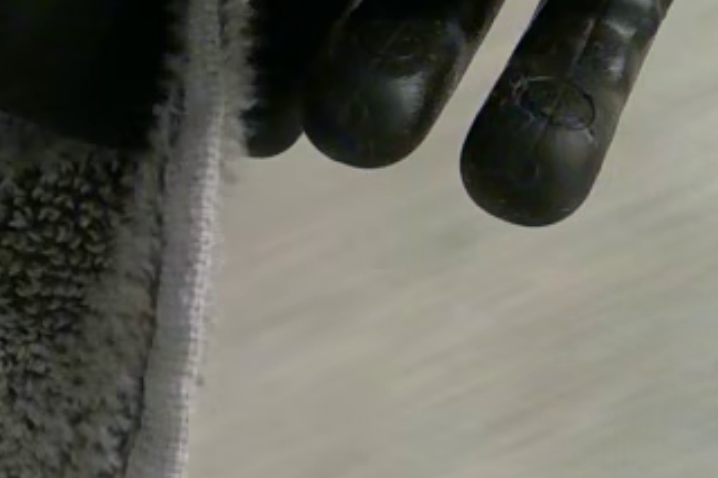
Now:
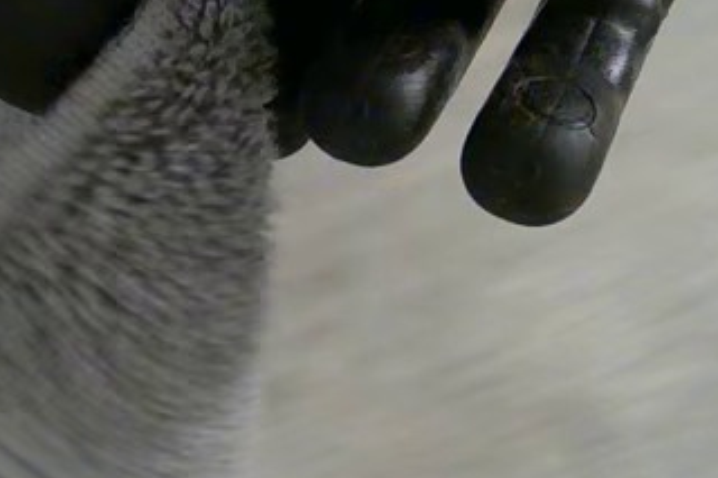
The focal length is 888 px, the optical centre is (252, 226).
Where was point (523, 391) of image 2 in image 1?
out of view
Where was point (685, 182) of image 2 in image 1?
out of view
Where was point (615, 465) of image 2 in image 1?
out of view
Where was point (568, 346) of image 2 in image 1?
out of view
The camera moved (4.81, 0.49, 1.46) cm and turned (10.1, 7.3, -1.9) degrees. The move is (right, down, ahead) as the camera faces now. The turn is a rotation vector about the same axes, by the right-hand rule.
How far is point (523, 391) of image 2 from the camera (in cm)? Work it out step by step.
Same point in image 1: out of view, so can't triangulate
Estimated depth ≈ 55.8 cm
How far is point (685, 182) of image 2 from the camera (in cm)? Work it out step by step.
Same point in image 1: out of view, so can't triangulate
Estimated depth ≈ 58.7 cm
